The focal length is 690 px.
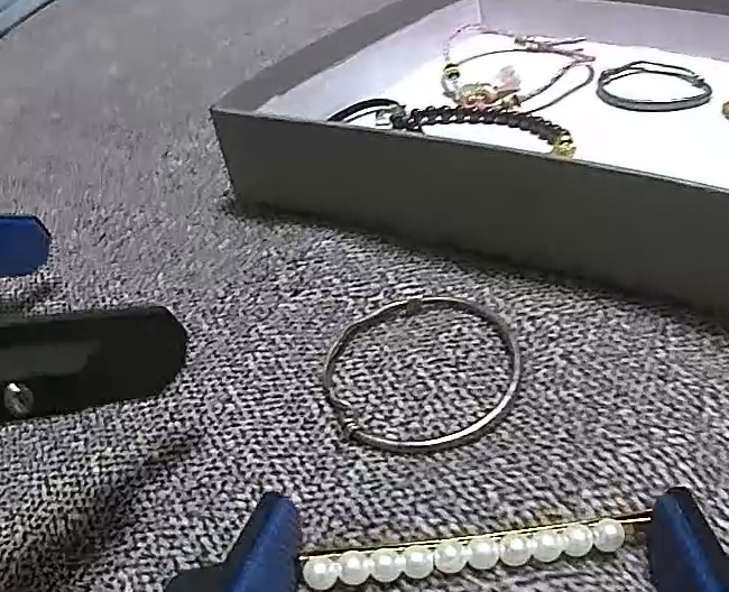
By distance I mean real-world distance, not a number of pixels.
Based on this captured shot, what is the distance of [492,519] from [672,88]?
21.8 cm

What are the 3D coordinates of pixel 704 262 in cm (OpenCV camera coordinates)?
(7.8, -0.8, 14.6)

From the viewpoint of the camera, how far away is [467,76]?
0.989ft

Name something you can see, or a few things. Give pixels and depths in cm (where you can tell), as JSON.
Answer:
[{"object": "grey tray", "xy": [656, 264], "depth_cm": 15.5}, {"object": "pearl hair pin", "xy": [465, 555], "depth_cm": 11.1}, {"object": "silver bangle", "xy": [420, 388]}]

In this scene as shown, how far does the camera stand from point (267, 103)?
0.821 ft

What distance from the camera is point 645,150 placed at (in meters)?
0.22

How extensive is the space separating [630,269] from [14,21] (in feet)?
2.44

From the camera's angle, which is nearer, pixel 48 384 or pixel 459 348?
pixel 48 384

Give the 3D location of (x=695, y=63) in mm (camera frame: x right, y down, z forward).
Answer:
(148, -110, 278)

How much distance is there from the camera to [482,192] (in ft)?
0.57

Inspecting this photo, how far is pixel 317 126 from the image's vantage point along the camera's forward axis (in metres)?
0.20

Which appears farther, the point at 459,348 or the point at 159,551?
the point at 459,348

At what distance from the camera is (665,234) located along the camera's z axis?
0.487ft

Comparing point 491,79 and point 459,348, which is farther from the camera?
point 491,79

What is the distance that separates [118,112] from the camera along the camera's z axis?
14.04 inches

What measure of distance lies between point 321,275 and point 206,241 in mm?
52

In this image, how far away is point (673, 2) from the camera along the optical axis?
281 millimetres

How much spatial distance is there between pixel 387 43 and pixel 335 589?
0.25m
